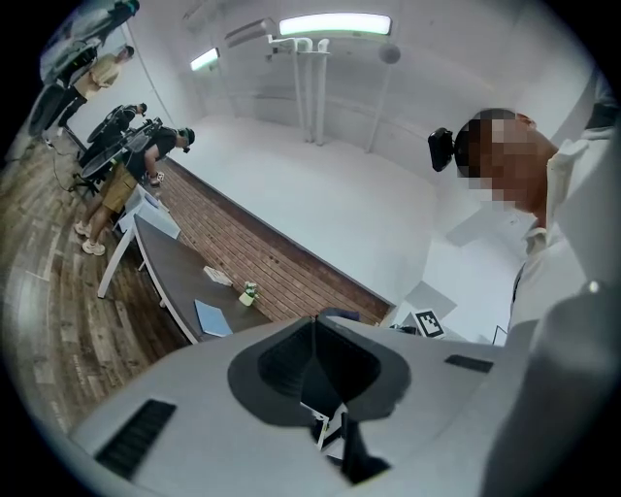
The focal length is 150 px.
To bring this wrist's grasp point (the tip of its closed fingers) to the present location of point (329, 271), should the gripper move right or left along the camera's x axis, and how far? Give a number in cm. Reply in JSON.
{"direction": "right", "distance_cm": 13.7}

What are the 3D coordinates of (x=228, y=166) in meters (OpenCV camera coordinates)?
(-1.168, -1.092, 1.717)

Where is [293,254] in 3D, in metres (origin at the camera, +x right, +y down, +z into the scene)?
(-0.183, 0.088, 1.353)

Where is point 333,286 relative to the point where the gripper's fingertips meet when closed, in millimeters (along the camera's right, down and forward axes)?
(166, 306, 1124)

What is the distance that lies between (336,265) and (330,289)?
0.233 metres

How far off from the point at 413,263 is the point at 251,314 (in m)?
1.380

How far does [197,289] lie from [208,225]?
1.133 m

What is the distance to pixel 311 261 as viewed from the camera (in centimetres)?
132.4

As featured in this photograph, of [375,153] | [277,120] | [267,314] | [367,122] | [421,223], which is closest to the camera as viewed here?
[267,314]

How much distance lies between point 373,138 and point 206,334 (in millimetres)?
2384

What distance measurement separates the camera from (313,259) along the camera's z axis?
1.330m

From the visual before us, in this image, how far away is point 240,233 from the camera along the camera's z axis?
145.4cm

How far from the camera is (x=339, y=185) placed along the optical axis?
1487 millimetres

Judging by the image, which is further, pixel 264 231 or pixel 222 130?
pixel 222 130

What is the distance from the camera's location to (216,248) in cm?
138.7

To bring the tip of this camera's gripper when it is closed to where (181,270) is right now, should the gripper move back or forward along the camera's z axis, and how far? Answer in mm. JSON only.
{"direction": "forward", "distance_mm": 594}

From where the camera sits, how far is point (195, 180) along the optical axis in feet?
6.048

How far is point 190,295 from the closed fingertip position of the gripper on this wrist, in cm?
77.6

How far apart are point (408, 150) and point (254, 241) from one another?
210.1cm

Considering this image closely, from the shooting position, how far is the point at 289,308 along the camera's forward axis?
1168 mm

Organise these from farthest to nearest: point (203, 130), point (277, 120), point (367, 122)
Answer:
point (203, 130) > point (277, 120) > point (367, 122)

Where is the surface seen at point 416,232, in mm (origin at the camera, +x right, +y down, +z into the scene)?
(1007, -126, 1252)

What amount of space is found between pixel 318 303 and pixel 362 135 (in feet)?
6.929

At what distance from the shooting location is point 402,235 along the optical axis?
1.241 meters

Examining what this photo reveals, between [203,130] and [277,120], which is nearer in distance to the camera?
[277,120]

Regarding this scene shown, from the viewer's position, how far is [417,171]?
1563 mm
